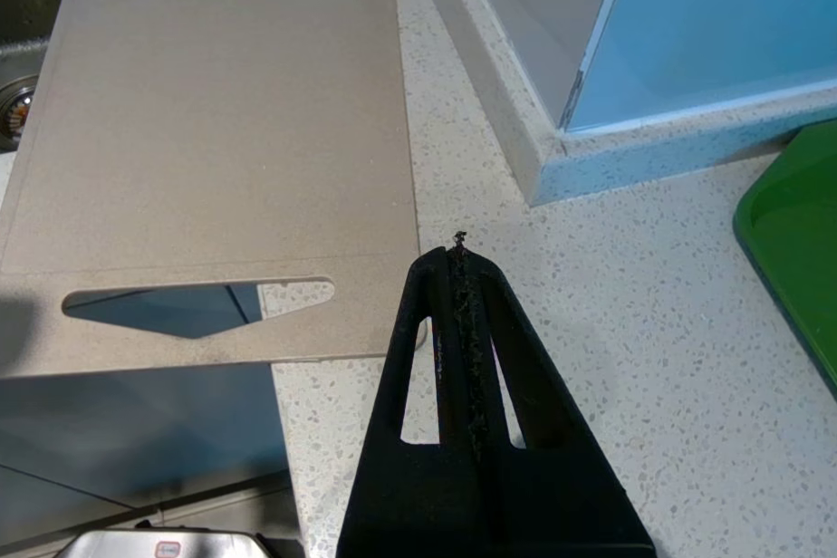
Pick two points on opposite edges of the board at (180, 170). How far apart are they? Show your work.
Real span ≈ 25.2 cm
Edge pixels: (12, 170), (412, 170)
Span in the image = 412 - 12 = 400 px
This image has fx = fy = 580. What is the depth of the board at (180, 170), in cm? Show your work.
Depth = focal length × real span / span in the image = 580 × 25.2 / 400 = 36.5 cm
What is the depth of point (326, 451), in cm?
29.2
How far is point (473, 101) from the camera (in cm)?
39.7
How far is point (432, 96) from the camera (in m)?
0.398
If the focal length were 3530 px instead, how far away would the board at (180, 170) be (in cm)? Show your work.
Depth = focal length × real span / span in the image = 3530 × 25.2 / 400 = 222.4 cm
